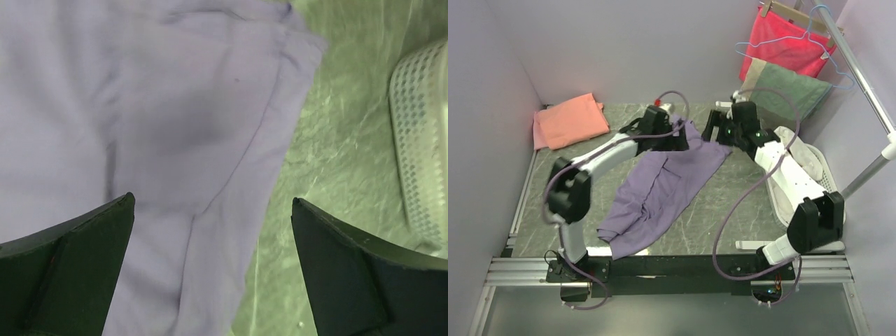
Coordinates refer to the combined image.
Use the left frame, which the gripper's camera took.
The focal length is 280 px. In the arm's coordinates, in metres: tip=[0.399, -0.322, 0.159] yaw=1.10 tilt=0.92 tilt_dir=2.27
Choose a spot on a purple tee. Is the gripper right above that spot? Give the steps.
Purple tee: pixel (176, 140)
Where the gripper would land: (155, 180)
Gap right in the picture ≈ 0.019 m
Gap up in the picture ≈ 0.039 m
Picture right, in the arm's axes = (cos(yaw), sin(yaw)) = (cos(1.10), sin(1.10)) = (0.454, 0.891)
Picture up, in the arm's axes = (-sin(yaw), cos(yaw)) = (-0.891, 0.454)
Move = gap right · picture right + gap up · picture up = 0.019 · (0.454, 0.891) + 0.039 · (-0.891, 0.454) = (-0.026, 0.035) m
New position = tip + move = (0.399, -0.322) + (-0.026, 0.035) = (0.373, -0.287) m
Length of the move = √((-0.026)² + 0.035²) = 0.044 m
Lined up (within 0.02 m)? 0.044 ≥ 0.02, so no
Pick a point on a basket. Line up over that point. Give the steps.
Basket: pixel (420, 140)
Where the gripper would land: (155, 180)
Gap right in the picture ≈ 0.356 m
Gap up in the picture ≈ 0.049 m
Picture right, in the arm's axes = (cos(yaw), sin(yaw)) = (cos(1.10), sin(1.10)) = (0.454, 0.891)
Picture up, in the arm's axes = (-sin(yaw), cos(yaw)) = (-0.891, 0.454)
Move = gap right · picture right + gap up · picture up = 0.356 · (0.454, 0.891) + 0.049 · (-0.891, 0.454) = (0.118, 0.339) m
New position = tip + move = (0.399, -0.322) + (0.118, 0.339) = (0.517, 0.017) m
Length of the move = √(0.118² + 0.339²) = 0.359 m
Lined up already (within 0.02 m)? 0.359 ≥ 0.02, so no
